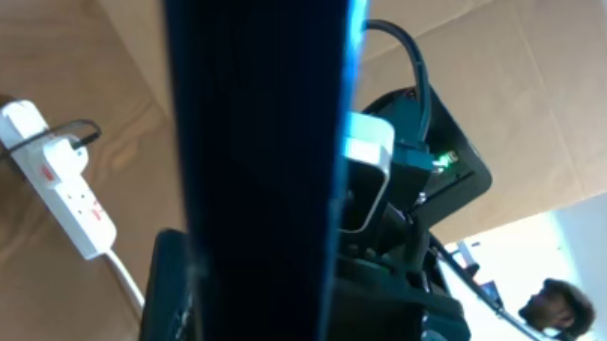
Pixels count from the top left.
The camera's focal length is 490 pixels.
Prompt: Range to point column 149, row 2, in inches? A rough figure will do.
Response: 35 in

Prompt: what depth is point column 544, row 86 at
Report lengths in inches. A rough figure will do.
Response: 33 in

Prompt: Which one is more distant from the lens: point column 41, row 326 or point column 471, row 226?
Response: point column 471, row 226

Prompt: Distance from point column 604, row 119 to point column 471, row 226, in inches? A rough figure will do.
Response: 11 in

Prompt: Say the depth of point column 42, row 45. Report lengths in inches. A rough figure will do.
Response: 26 in

